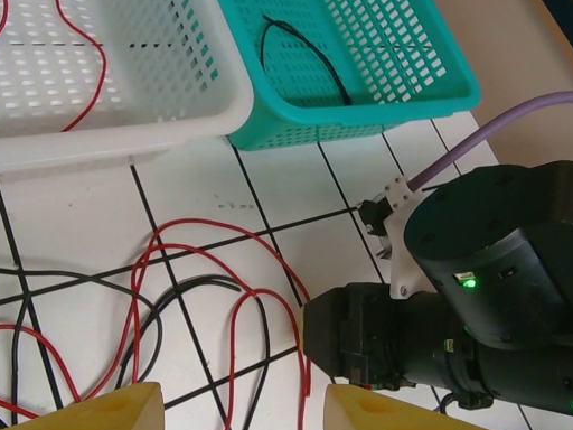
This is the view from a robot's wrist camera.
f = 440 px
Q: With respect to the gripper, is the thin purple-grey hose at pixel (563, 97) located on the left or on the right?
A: Right, no doubt.
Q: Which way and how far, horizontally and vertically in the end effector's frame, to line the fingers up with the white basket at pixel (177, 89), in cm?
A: The gripper should go 4.8 cm left and 2.8 cm up.
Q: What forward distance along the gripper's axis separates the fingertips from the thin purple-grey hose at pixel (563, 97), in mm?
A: 183 mm forward.
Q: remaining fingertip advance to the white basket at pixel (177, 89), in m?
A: Looks like 0.284 m.
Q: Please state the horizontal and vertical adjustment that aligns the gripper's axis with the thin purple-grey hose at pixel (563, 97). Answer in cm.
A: Go 17.7 cm right and 3.7 cm up.
